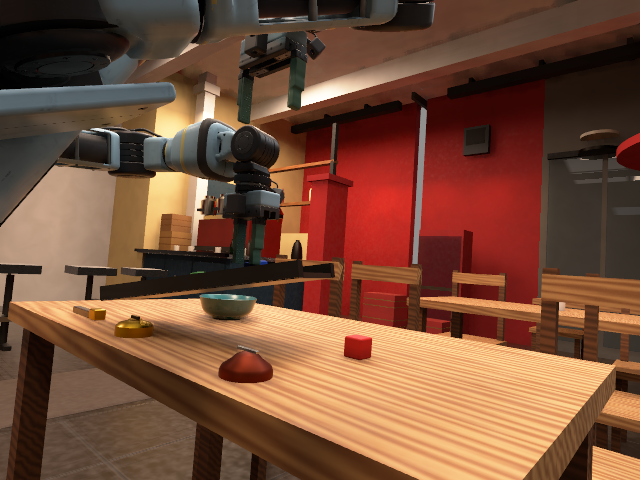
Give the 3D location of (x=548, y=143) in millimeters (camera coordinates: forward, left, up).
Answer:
(5983, -3338, 1410)

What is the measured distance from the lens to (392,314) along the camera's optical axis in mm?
5993

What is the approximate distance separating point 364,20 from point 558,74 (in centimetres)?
648.2

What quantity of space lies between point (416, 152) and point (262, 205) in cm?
717.7

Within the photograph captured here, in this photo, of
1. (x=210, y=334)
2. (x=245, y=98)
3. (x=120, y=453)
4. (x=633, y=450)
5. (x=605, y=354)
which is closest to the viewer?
(x=245, y=98)

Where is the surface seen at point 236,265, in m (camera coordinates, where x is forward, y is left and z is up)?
(5.134, 1.047, -0.320)

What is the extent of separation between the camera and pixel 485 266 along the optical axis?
6409mm

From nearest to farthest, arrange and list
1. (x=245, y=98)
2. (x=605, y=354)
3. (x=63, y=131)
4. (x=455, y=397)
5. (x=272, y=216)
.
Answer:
(x=63, y=131) → (x=455, y=397) → (x=245, y=98) → (x=272, y=216) → (x=605, y=354)

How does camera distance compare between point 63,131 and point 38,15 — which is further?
point 63,131

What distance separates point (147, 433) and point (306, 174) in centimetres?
746.8

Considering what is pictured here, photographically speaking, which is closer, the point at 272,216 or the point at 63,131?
the point at 63,131

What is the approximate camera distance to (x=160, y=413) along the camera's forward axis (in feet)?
7.972

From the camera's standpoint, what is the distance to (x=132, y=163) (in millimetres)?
849

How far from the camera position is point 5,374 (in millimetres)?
2954

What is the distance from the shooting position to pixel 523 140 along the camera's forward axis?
6214 mm

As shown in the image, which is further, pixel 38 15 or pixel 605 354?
pixel 605 354

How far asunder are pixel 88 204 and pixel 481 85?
672.5 cm

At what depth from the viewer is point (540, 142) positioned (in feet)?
19.866

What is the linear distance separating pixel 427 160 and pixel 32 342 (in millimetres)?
6927

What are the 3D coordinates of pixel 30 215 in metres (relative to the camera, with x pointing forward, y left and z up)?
(6.435, 4.548, 0.385)

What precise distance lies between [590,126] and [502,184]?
134.3 cm

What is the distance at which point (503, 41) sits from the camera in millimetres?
4930

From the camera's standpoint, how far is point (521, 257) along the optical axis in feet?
19.944
